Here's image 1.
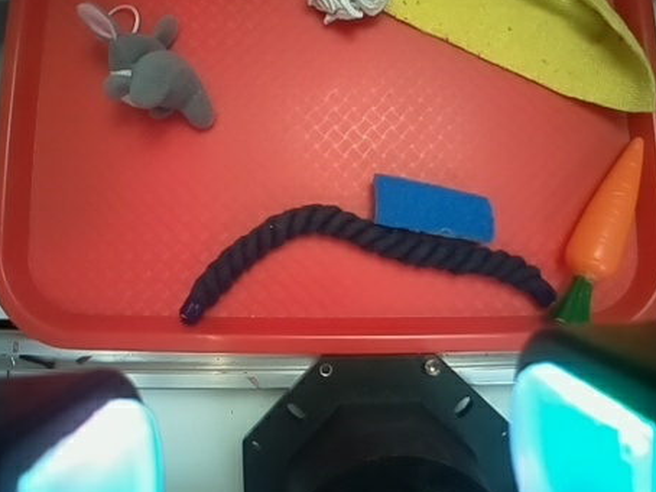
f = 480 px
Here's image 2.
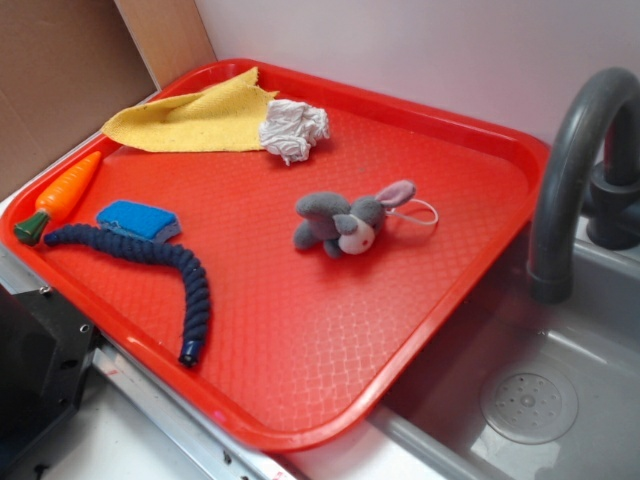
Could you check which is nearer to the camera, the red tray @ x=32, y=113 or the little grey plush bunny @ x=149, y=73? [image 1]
It's the little grey plush bunny.
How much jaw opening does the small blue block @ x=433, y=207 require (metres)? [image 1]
About 0.027 meters across.
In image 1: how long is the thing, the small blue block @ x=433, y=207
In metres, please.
About 0.071 meters, I think.
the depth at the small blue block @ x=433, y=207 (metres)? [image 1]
Somewhere near 0.274 meters.
